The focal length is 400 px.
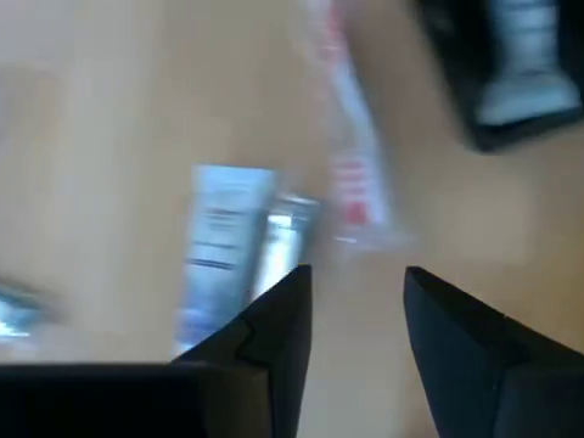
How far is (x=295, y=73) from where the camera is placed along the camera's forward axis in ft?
0.613

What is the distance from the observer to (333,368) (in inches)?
6.92

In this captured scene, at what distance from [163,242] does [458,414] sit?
157 millimetres

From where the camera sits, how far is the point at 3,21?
0.223m

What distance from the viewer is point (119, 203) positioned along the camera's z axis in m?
0.203

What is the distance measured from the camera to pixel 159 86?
0.202 m

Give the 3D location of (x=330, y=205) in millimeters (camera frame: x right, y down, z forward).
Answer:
(18, -6, 180)

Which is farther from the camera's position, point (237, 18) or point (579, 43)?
point (237, 18)

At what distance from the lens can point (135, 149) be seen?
0.202m

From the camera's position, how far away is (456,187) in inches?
6.63

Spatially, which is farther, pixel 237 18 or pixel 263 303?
pixel 237 18

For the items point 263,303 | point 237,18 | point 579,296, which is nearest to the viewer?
point 263,303

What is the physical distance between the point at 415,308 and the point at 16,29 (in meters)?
0.249

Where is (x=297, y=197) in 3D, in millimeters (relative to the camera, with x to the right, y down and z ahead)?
(3, -10, 183)

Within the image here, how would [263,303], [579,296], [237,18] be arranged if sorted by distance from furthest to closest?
[237,18] → [579,296] → [263,303]

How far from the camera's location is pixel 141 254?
0.199m

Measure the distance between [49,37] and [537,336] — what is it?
25.5 centimetres

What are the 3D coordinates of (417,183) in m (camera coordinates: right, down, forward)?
(0.056, -0.016, 0.172)

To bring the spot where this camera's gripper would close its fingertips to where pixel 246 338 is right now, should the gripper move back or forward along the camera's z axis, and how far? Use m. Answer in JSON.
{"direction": "back", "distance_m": 0.042}

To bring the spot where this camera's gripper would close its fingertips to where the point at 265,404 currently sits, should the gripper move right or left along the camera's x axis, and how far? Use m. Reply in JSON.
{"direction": "left", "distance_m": 0.024}

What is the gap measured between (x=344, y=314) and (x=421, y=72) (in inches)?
4.53

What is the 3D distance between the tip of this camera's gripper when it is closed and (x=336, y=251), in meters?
0.071

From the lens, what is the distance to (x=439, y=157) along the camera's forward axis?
171 mm

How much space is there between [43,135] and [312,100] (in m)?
0.141

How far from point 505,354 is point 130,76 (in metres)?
0.208

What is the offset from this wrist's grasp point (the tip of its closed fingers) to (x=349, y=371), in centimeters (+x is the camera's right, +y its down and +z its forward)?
(0.6, 5.0, 6.6)

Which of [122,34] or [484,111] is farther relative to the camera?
[122,34]
